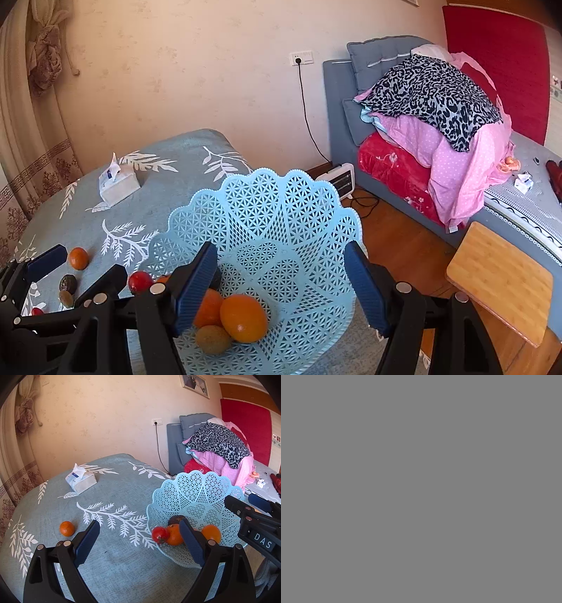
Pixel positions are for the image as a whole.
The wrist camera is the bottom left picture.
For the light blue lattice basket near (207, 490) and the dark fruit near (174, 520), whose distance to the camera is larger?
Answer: The light blue lattice basket
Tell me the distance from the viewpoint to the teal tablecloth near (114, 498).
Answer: 31.6cm
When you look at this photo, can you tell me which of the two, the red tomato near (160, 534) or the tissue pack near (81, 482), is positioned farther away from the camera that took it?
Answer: The tissue pack
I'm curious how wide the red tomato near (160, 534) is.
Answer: 2.5cm
